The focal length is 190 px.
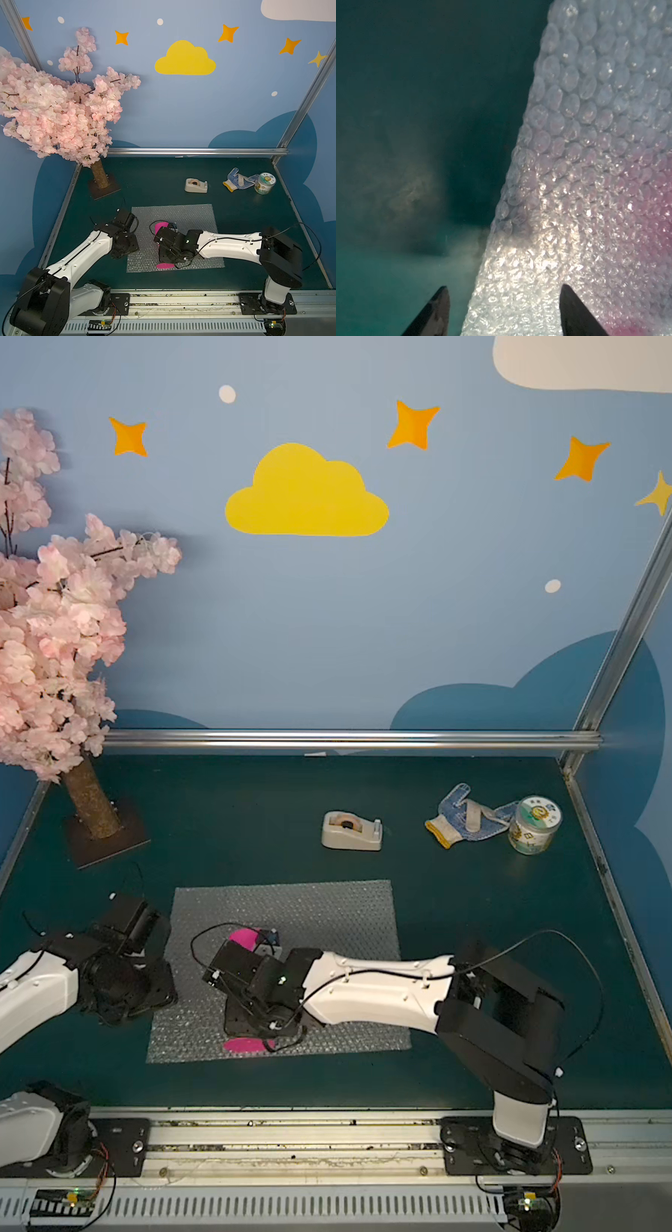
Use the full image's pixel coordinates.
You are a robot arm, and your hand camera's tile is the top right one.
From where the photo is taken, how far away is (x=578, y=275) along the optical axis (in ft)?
0.418

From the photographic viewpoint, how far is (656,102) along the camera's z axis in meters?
0.095

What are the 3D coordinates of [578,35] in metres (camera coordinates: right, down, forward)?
(0.032, -0.053, 0.082)

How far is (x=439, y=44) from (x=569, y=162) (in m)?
0.080

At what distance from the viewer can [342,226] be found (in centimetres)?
9.7

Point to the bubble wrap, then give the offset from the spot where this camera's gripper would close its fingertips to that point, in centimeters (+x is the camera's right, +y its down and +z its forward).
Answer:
(617, 145), offset (6.0, -6.4, 0.6)

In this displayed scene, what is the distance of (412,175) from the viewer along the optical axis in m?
0.093

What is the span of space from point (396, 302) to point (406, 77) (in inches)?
4.91

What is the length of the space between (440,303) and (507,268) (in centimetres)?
5.0

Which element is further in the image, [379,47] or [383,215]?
[383,215]

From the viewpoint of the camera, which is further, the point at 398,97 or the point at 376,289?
the point at 376,289

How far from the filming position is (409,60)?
7.9 cm

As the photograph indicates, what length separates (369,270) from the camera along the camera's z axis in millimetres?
107

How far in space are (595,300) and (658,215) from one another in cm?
7.4

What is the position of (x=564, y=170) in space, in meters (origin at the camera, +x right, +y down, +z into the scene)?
(0.032, 0.001, 0.101)

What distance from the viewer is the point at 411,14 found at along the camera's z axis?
0.243 ft

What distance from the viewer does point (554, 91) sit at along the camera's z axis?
88mm

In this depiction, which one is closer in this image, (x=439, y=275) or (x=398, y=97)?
(x=398, y=97)
